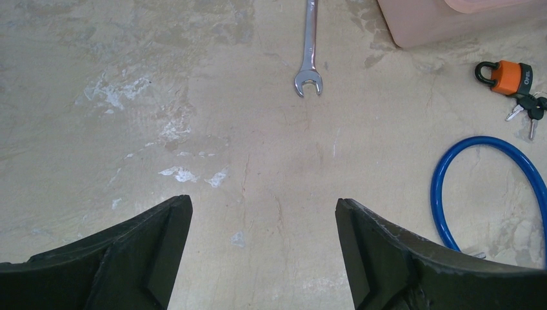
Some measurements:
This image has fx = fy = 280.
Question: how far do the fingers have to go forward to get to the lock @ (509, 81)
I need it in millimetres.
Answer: approximately 240 mm

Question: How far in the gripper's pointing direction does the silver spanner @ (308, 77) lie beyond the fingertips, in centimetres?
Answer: approximately 21.8 cm

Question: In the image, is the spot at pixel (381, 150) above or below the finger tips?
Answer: above

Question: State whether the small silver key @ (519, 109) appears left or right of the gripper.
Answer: right

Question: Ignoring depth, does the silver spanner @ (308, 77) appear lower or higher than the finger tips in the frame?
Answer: higher

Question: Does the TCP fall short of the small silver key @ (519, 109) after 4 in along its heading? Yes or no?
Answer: yes

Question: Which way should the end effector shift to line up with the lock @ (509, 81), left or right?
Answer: right

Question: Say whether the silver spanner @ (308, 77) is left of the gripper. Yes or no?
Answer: no

